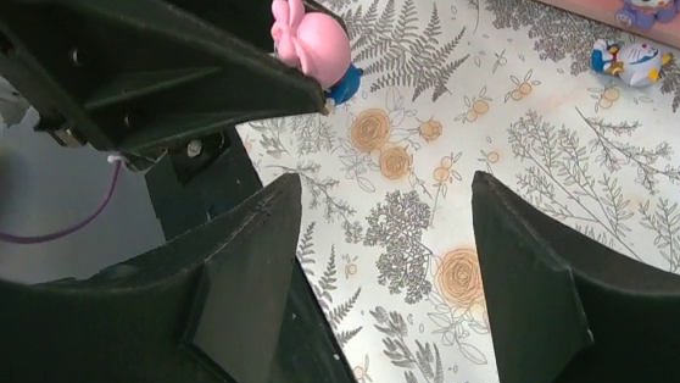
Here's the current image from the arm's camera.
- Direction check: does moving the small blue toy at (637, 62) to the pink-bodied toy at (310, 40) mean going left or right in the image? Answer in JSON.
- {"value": "left"}
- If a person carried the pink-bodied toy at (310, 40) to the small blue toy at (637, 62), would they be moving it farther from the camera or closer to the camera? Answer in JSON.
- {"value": "farther"}
